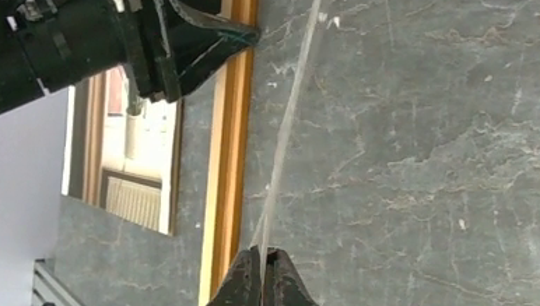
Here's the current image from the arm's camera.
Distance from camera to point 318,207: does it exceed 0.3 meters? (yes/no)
yes
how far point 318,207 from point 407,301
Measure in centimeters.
9.2 centimeters
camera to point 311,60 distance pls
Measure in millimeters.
415 millimeters
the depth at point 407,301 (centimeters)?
33.6 centimeters
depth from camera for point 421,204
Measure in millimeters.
332 millimeters
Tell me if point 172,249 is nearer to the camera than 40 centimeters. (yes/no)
no
